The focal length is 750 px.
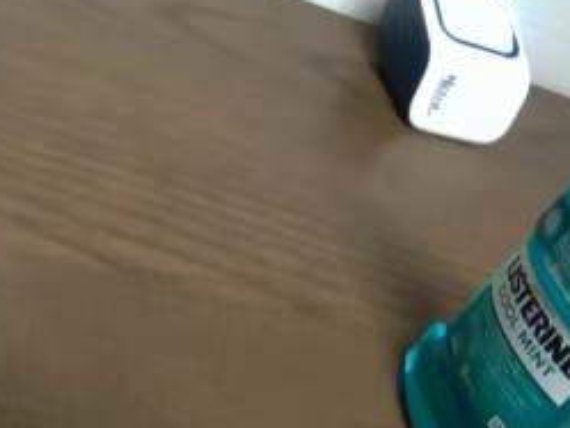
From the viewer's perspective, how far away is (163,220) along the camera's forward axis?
1.166 ft

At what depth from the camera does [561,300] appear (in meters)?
0.26

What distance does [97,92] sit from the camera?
16.01 inches

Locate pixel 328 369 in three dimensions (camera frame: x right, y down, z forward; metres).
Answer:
(0.019, 0.069, 0.330)

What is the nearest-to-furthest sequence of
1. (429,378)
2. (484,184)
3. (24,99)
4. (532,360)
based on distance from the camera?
(532,360), (429,378), (24,99), (484,184)

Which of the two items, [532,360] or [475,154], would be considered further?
[475,154]

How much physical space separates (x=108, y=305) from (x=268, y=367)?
7.2 cm

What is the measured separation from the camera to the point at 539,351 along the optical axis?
26.6cm

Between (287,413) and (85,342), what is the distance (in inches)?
3.36

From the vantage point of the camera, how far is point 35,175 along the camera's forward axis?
1.119 feet

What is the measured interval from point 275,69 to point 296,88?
2.1 centimetres

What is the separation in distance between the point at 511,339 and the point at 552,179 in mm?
319

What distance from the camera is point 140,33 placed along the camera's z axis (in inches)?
18.50

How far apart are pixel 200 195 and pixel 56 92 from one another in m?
0.10

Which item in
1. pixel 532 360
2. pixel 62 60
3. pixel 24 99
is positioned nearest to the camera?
pixel 532 360

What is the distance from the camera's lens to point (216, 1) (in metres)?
0.55

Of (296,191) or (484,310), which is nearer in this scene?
(484,310)

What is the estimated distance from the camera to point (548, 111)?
0.66m

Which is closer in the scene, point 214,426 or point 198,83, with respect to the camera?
point 214,426

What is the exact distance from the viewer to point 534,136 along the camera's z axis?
60.7 centimetres

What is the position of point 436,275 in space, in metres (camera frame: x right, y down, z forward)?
(0.083, 0.034, 0.413)

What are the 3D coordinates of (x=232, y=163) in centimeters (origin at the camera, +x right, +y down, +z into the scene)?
(-2.9, -2.8, 41.1)

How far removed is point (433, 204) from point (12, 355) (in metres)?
0.28
